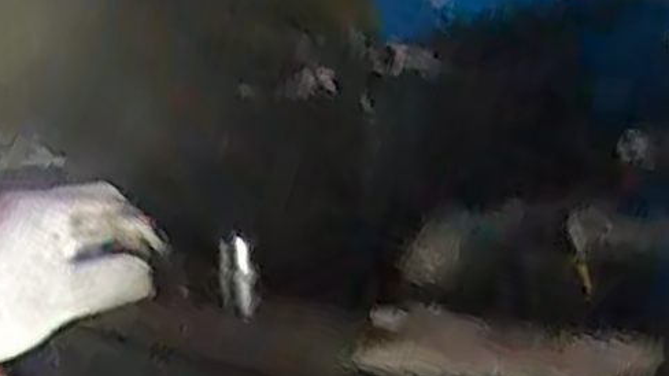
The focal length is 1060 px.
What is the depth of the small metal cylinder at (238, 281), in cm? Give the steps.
Opposite edges: (238, 234), (238, 316)
Actual span ≈ 4.1 cm
Span in the image = 316 - 234 = 82 px
Depth = focal length × actual span / span in the image = 1060 × 4.1 / 82 = 53.0 cm
